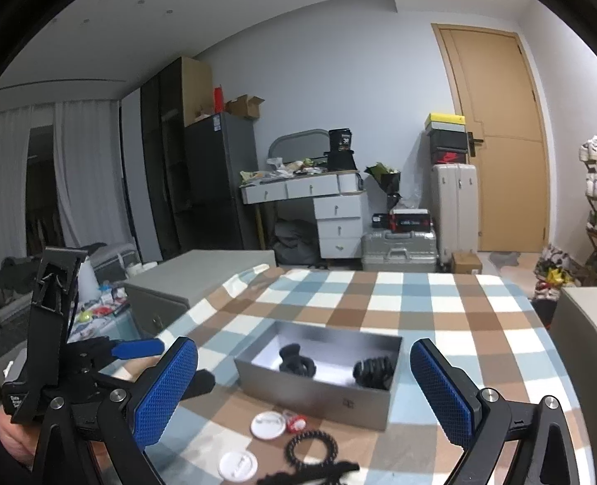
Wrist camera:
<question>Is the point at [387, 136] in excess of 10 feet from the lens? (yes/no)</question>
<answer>no</answer>
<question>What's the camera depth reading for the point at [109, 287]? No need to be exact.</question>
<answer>Estimated at 3 feet.</answer>
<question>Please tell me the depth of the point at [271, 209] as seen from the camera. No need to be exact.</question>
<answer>Around 8 feet.</answer>
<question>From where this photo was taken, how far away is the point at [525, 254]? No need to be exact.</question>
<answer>Maybe 5 feet.</answer>
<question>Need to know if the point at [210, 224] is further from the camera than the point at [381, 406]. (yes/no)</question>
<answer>yes</answer>
